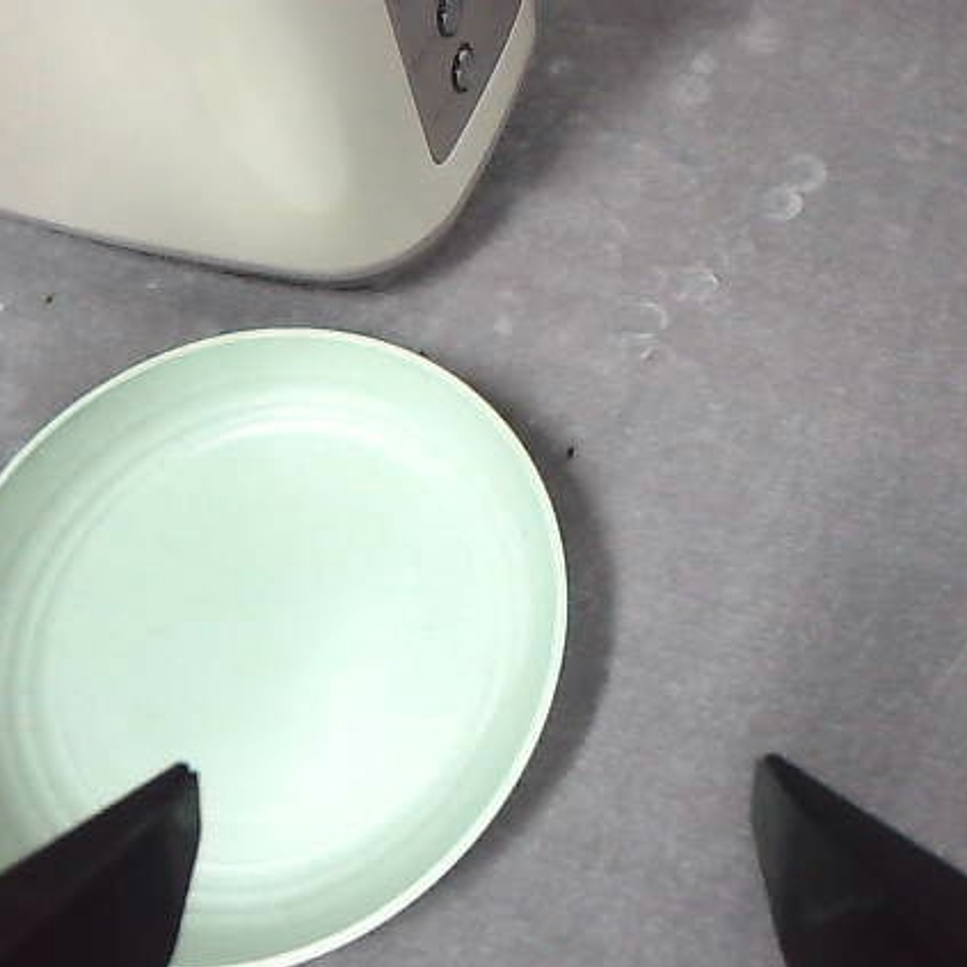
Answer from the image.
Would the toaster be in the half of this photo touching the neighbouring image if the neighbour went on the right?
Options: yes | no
no
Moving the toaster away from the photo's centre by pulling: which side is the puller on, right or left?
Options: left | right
left
